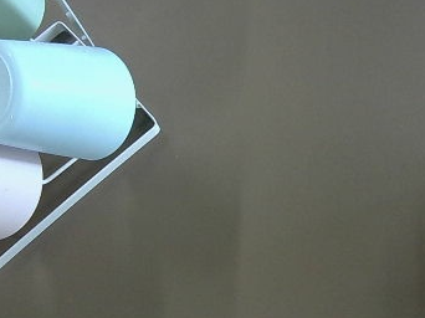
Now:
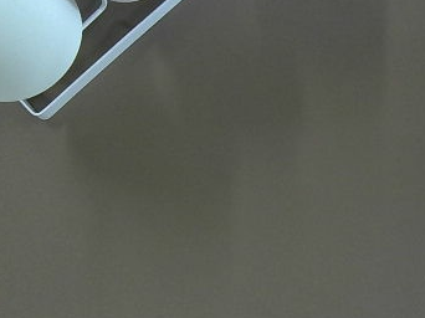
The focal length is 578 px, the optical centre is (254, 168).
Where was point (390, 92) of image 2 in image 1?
[242, 295]
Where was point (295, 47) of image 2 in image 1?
[160, 254]
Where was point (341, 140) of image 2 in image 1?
out of view
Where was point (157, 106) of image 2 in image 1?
[36, 309]
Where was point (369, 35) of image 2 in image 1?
[225, 242]
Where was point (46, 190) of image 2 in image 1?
out of view
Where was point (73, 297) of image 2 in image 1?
out of view
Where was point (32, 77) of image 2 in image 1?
out of view
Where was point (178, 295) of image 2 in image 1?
out of view
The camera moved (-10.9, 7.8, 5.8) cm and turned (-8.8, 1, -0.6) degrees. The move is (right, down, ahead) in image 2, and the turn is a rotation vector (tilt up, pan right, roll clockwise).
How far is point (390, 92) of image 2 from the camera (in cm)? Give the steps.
Match in image 1: (242, 295)
Lens distortion: small
Without the rotation = (242, 295) rotated by (8.8, -1, 0.6) degrees = (231, 204)
Shift in x = 231 - 390 = -159 px
Pixels from centre = 231 - 254 = -23 px
Depth = (focal length · move right - pixels from centre · move ahead) / shift = (578 · (-10.9) - (-23) · 5.8) / (-159) = (-6300.2 - (-133.4)) / (-159) = -6166.8 / (-159) = 38.8 cm
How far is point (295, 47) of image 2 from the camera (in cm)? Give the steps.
Match in image 1: (160, 254)
Lens distortion: small
Without the rotation = (160, 254) rotated by (8.8, -1, 0.6) degrees = (150, 164)
Shift in x = 150 - 295 = -145 px
Pixels from centre = 150 - 254 = -104 px
Depth = (focal length · move right - pixels from centre · move ahead) / shift = (578 · (-10.9) - (-104) · 5.8) / (-145) = (-6300.2 - (-603.2)) / (-145) = -5697 / (-145) = 39.3 cm
